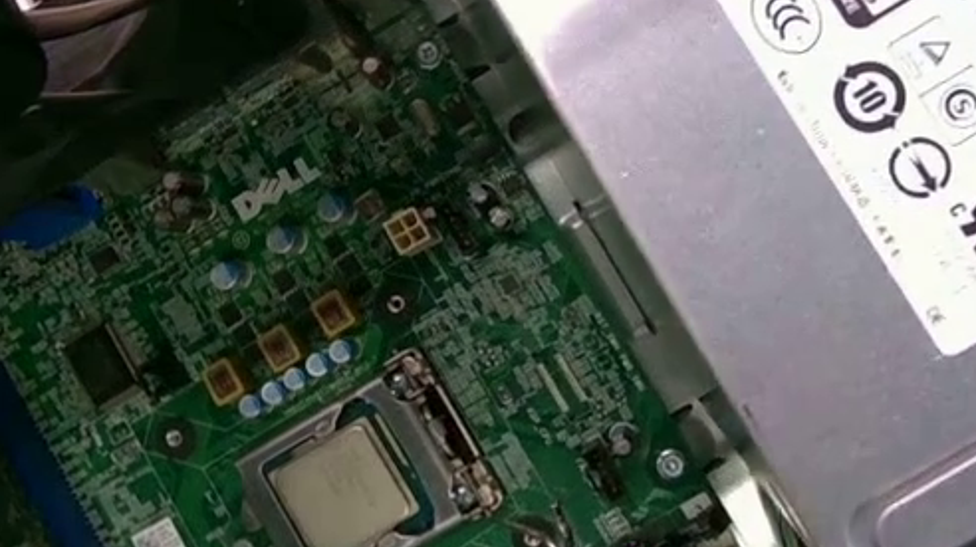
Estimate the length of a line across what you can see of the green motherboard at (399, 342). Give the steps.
Actual size ≈ 15.9 cm
Edge pixels: (93, 530), (565, 241)
Size in pixels = √((565 − 93)² + (530 − 241)²) = 553 px
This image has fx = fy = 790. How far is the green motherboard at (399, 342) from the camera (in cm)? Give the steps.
Depth = focal length × actual size / size in pixels = 790 × 15.9 / 553 = 22.7 cm
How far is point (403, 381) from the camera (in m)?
0.216
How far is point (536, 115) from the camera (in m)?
0.223
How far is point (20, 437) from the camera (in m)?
0.219
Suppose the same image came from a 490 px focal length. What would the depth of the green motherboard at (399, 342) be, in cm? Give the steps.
Depth = focal length × actual size / size in pixels = 490 × 15.9 / 553 = 14.1 cm
